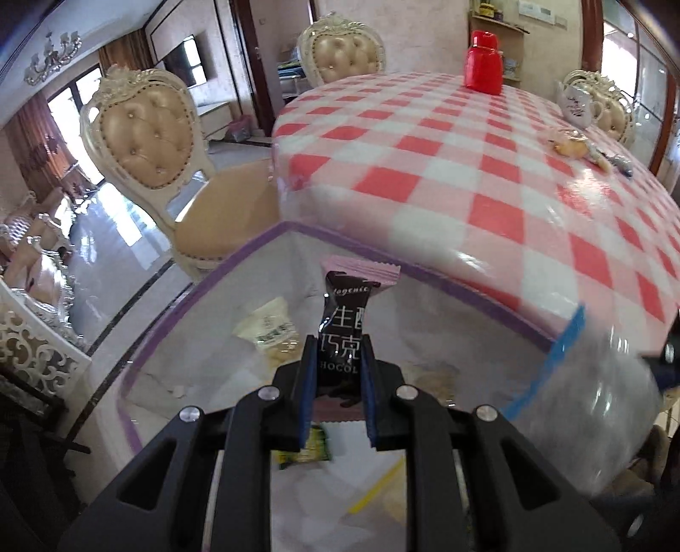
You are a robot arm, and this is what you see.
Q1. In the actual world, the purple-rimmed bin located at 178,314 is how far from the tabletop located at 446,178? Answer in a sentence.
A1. The tabletop located at 446,178 lies at a distance from the purple-rimmed bin located at 178,314 of about 11.7 inches.

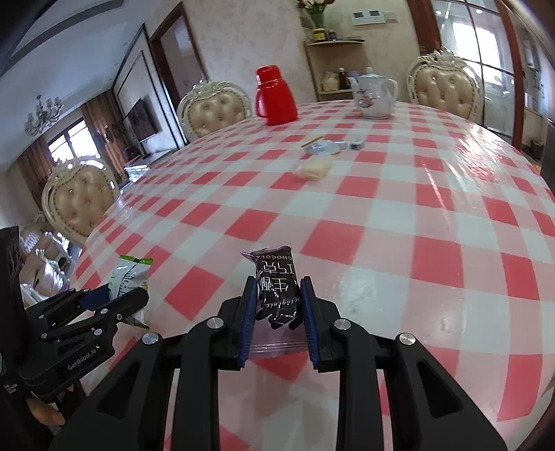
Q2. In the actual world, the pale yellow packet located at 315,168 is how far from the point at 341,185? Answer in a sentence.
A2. The point at 341,185 lies at a distance from the pale yellow packet located at 315,168 of about 2.0 inches.

